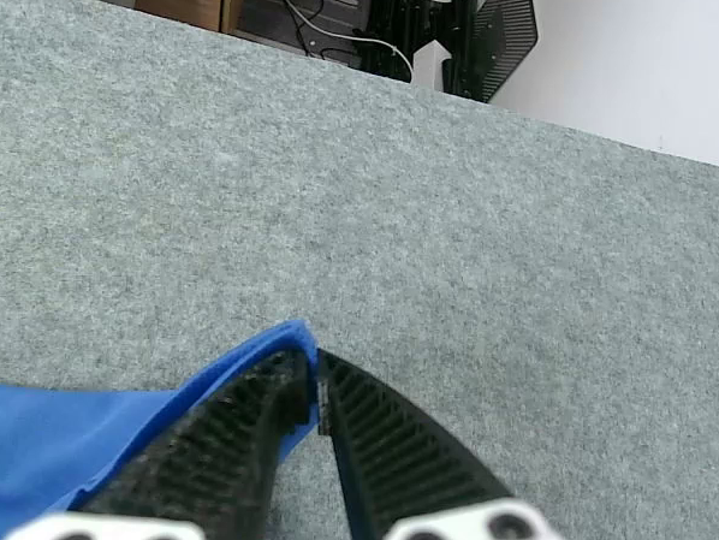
the surface at (219, 236) distance to camera: 34.4 cm.
depth to the surface at (545, 202): 40.6 cm.
proximity winner the surface at (382, 15) vs the surface at (468, 200): The surface at (468, 200).
the surface at (256, 46) z-depth: 39.6 cm.
distance the surface at (243, 83) to the surface at (545, 202): 23.5 cm.
the surface at (268, 262) distance from lens: 34.5 cm.
camera depth of the surface at (243, 83): 38.3 cm.
d(the surface at (219, 236), the surface at (256, 46)): 15.2 cm.
